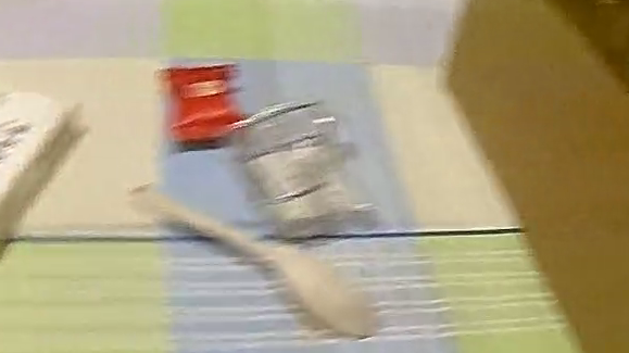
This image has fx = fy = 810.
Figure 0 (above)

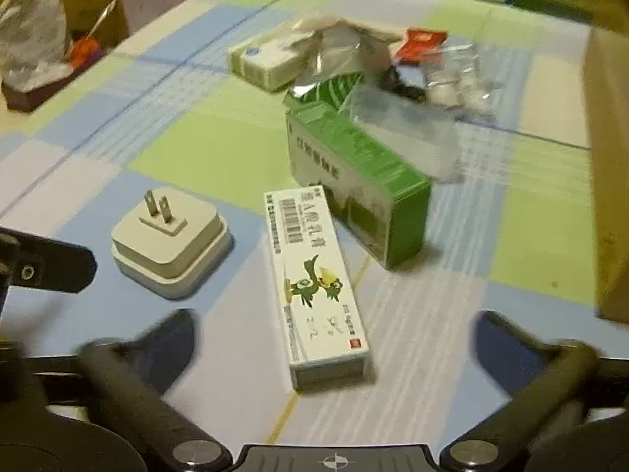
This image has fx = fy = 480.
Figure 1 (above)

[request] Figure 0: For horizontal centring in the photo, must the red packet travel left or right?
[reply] Right.
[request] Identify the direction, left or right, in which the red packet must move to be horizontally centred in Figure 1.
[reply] Left.
